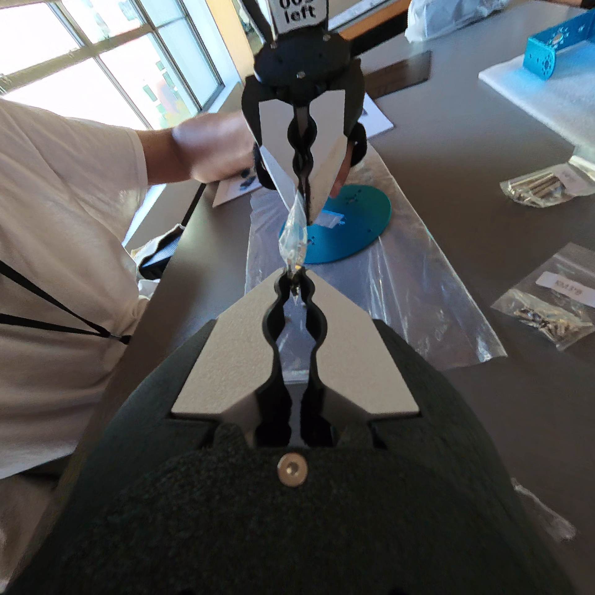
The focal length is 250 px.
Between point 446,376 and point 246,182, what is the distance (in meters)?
0.394

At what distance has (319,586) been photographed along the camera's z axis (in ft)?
0.121

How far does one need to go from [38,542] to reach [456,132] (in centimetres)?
51.3

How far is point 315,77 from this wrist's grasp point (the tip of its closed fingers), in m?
0.148

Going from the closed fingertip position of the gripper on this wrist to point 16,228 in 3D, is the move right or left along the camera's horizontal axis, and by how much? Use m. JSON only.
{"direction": "left", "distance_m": 0.327}

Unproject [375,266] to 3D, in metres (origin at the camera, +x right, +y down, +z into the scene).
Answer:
(0.065, -0.026, 0.208)

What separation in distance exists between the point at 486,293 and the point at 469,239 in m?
0.050

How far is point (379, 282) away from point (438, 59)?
0.456 metres

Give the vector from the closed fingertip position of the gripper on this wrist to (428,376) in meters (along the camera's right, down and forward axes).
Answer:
(0.039, 0.038, -0.079)

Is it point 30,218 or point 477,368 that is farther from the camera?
point 30,218

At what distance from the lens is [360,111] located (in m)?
0.175

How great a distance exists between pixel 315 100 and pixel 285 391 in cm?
20.6

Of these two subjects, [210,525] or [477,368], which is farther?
[477,368]

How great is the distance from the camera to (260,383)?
7.1 cm

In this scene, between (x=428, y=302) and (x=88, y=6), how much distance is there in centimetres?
356.6

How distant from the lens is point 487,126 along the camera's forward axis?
258 millimetres

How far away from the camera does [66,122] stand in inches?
13.39

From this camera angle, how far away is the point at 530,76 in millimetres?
272

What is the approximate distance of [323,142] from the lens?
0.550ft

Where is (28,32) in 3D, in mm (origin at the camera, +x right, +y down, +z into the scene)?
(-1745, -1719, 1621)

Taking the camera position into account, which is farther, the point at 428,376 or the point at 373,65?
the point at 373,65

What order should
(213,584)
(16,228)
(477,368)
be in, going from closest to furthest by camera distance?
(213,584) < (477,368) < (16,228)

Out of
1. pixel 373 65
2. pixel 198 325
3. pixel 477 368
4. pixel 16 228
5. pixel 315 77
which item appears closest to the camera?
pixel 477 368

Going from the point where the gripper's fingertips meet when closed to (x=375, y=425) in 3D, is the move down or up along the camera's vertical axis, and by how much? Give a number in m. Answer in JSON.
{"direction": "down", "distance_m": 0.047}

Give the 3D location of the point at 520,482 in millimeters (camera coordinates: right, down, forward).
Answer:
(96, 80, 108)

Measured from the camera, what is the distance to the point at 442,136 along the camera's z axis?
277mm

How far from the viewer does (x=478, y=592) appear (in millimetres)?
36
